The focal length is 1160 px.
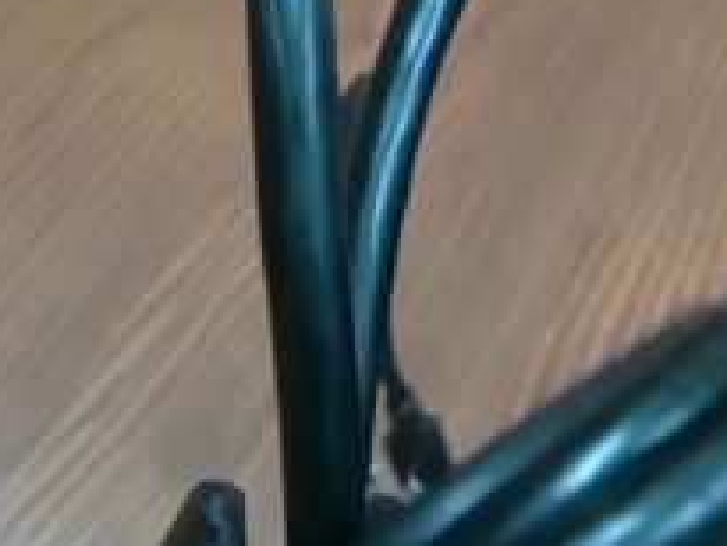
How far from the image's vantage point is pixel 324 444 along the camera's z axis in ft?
0.31

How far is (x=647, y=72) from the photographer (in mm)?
662

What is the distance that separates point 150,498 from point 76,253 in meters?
0.13

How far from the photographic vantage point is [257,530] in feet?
1.56

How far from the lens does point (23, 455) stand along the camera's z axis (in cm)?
48.0

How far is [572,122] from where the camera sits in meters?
0.63

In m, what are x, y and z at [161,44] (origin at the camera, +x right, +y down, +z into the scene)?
(-0.112, -0.127, 0.626)

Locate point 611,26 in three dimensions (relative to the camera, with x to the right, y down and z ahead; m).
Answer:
(0.148, -0.148, 0.681)

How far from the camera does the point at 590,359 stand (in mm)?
544

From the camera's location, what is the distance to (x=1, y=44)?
2.003ft

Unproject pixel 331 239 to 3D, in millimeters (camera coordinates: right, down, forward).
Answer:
(-3, -3, 96)

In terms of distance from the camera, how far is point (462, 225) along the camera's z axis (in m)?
0.58

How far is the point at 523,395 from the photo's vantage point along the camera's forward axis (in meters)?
0.53

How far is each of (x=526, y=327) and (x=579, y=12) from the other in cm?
23.4
